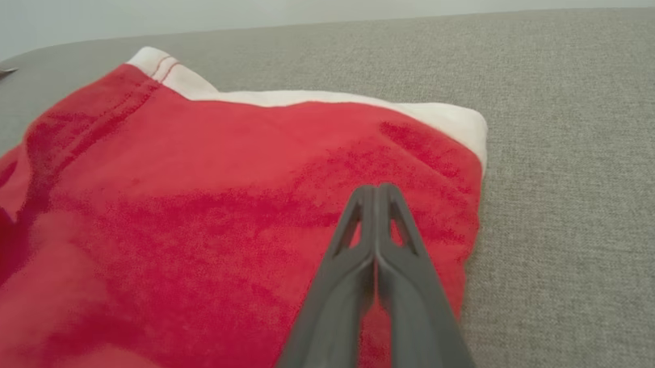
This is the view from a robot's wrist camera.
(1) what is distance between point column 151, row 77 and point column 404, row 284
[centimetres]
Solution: 17.5 centimeters.
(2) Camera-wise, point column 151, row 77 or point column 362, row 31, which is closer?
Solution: Point column 151, row 77.
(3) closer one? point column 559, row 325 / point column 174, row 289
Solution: Point column 559, row 325.
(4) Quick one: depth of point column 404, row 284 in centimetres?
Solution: 7.5 centimeters.
